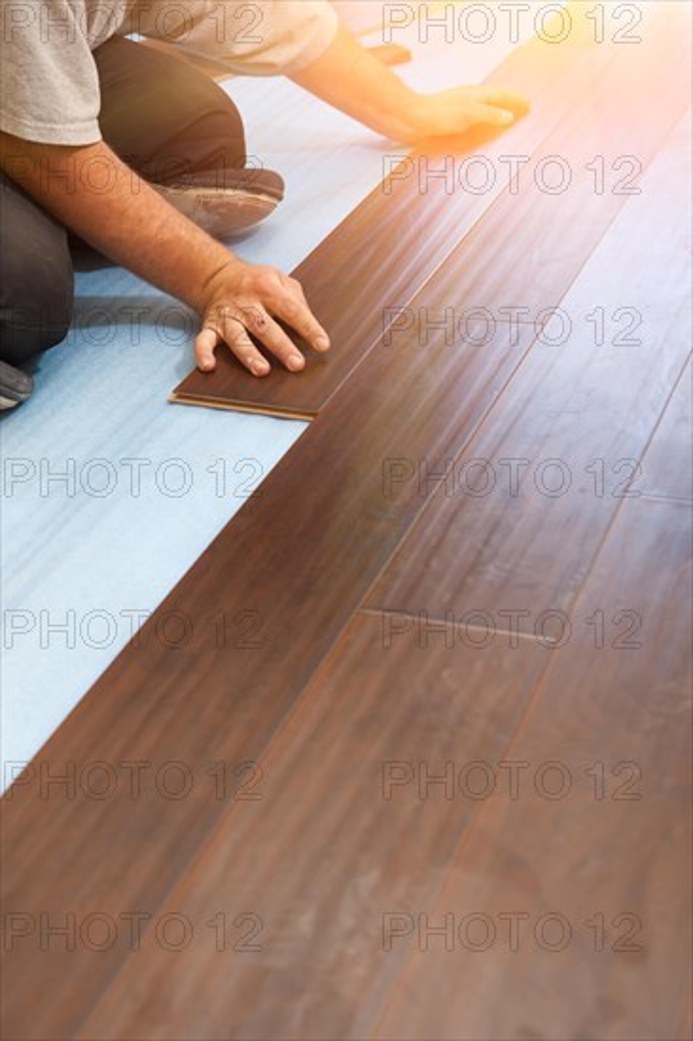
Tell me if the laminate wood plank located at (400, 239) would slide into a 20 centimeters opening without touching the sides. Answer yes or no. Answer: yes
